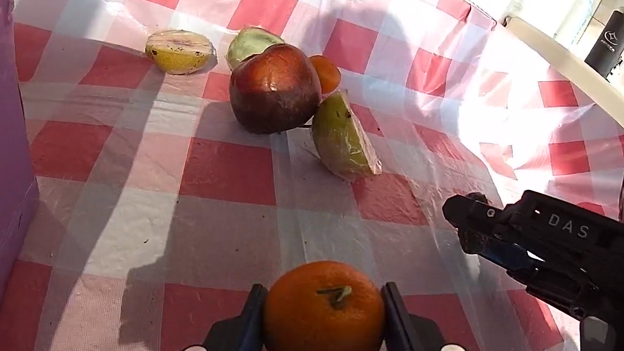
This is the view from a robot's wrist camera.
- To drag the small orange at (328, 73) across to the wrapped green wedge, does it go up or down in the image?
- down
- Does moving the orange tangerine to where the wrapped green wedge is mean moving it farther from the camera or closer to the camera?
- farther
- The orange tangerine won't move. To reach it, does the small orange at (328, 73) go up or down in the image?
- down
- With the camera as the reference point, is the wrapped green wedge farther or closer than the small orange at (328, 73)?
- closer
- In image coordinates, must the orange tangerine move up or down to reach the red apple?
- up
